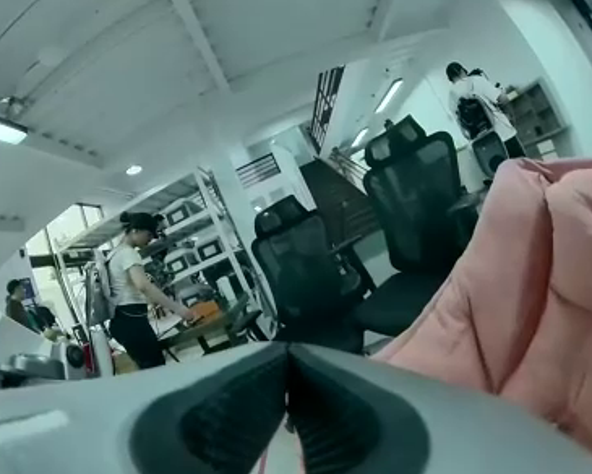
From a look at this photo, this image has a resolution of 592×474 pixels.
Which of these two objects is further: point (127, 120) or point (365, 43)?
point (365, 43)

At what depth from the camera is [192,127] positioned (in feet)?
8.74

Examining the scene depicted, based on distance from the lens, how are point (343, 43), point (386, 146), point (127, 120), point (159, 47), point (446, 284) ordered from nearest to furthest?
point (446, 284) → point (386, 146) → point (159, 47) → point (127, 120) → point (343, 43)

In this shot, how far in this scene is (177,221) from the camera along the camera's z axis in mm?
2205

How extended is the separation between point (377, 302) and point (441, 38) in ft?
13.83

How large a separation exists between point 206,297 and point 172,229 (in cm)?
74.7

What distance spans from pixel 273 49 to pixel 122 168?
2457 mm

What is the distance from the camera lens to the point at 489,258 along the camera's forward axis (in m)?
0.39

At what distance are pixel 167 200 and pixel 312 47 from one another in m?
2.58

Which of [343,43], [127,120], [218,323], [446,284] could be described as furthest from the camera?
[343,43]

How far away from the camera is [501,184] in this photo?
0.39m

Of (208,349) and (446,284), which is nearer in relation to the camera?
(446,284)

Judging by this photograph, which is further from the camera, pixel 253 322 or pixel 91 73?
pixel 91 73

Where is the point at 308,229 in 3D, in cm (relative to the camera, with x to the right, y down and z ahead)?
(7.8, -4.3, 145.6)

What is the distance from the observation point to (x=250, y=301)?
6.714 feet

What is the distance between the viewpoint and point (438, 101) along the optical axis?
3.62 m

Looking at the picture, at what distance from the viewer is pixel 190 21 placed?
1.44m

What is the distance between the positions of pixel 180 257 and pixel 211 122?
163.5 cm

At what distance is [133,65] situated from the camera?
5.566 feet

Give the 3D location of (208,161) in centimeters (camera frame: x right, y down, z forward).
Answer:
(-102.2, -88.1, 267.7)

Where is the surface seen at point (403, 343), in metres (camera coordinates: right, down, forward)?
(0.222, 0.220, 0.466)

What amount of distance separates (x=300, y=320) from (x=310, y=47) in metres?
3.12

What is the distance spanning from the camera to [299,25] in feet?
7.05
